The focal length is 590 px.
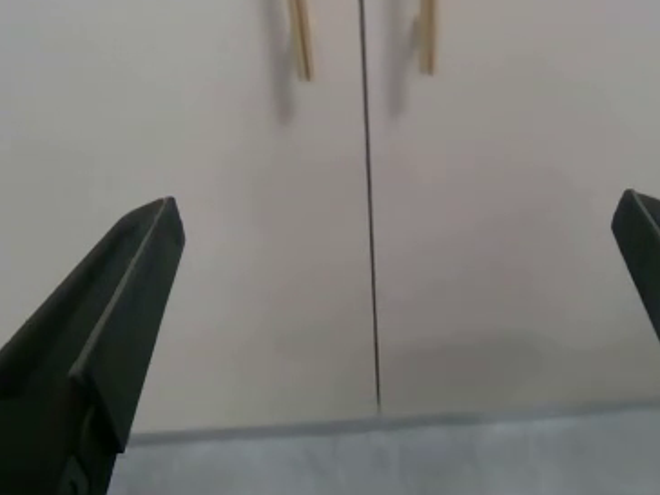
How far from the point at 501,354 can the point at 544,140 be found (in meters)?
0.266

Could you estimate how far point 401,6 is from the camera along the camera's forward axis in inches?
13.58

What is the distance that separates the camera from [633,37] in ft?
1.187

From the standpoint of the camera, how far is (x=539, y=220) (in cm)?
47.1

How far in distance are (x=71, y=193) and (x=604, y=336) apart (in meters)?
0.509

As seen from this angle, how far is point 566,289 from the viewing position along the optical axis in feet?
1.747

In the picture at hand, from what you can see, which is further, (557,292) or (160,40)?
(557,292)

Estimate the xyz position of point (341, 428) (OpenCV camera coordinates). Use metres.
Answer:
(0.015, 0.247, 0.804)

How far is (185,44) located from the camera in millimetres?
358

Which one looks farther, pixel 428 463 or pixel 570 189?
pixel 428 463

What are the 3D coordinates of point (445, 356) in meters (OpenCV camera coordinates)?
(0.117, 0.111, 0.601)

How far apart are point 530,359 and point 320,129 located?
362mm

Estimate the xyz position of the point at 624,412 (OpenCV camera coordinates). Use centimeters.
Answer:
(40.4, 22.7, 79.0)

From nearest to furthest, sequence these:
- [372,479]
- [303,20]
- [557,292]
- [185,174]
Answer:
[303,20]
[185,174]
[557,292]
[372,479]

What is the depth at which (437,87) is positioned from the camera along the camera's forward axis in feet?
1.258

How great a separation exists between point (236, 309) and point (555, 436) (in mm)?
495

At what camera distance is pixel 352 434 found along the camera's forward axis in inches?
31.71

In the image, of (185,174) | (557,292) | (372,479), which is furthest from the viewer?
(372,479)

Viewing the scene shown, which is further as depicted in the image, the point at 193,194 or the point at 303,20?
the point at 193,194

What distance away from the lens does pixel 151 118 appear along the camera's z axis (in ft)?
1.292

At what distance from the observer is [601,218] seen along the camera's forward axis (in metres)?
0.472

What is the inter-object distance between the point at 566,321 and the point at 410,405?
0.665 ft

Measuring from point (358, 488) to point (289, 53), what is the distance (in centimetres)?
57.6
